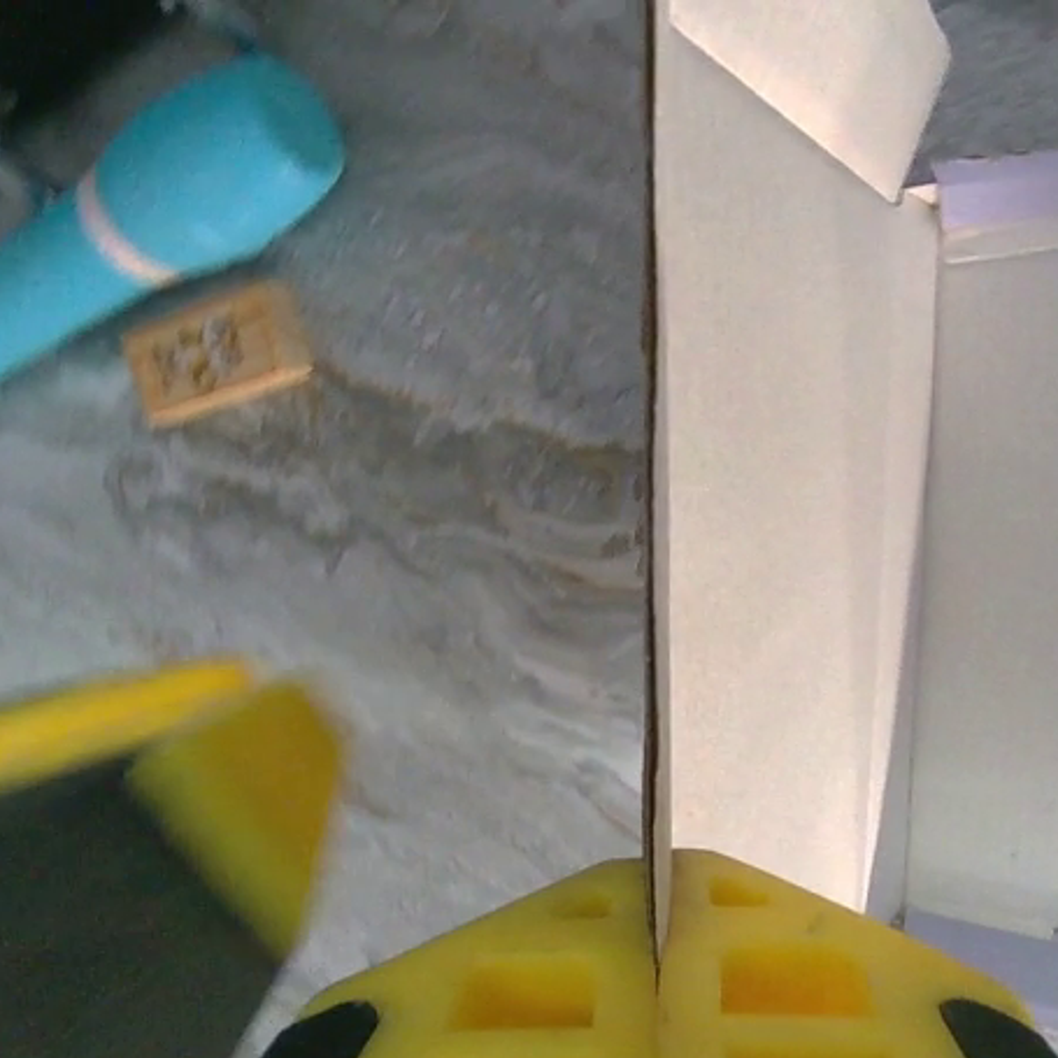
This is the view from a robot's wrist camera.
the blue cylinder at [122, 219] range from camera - 25.3 centimetres
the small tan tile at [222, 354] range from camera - 28.3 centimetres
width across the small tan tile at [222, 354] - 3.4 centimetres
